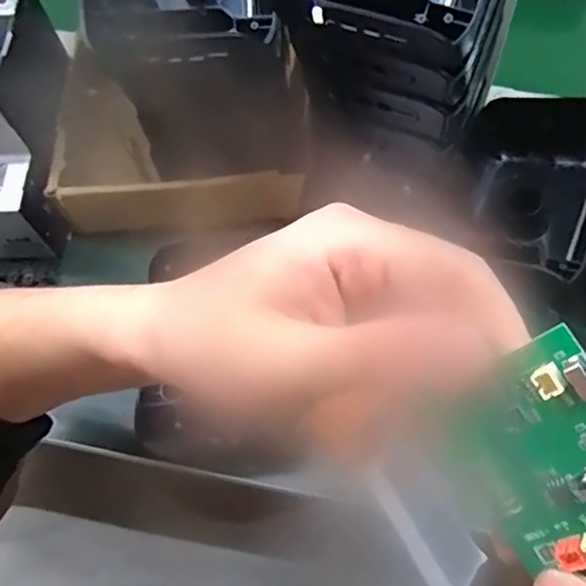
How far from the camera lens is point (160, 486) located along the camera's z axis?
0.73 m

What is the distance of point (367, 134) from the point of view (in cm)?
45.5

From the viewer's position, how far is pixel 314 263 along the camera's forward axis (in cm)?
15.9

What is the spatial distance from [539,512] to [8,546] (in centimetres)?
60.5

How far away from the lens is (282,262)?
16.4 cm

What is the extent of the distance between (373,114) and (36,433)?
318 millimetres

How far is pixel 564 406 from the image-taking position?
0.13 meters

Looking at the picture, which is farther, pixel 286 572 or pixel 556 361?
pixel 286 572

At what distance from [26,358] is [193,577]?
0.41m

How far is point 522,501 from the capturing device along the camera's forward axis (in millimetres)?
146

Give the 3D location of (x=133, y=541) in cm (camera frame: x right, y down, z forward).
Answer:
(-16.0, 25.1, 59.4)

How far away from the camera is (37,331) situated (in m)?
0.24

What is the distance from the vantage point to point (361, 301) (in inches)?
6.36

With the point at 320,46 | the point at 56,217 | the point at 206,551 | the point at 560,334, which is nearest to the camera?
the point at 560,334

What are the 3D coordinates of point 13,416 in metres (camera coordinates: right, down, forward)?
(-0.147, 0.065, 0.313)

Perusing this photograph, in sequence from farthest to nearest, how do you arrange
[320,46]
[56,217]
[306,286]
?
1. [56,217]
2. [320,46]
3. [306,286]

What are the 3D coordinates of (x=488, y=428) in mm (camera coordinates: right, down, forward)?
(51, 35, 146)

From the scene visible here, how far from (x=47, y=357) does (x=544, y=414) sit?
190 mm

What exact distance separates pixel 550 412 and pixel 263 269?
0.277ft

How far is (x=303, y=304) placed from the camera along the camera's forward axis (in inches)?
6.42

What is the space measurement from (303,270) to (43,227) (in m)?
0.42

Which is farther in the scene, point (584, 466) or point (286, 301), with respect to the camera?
point (286, 301)
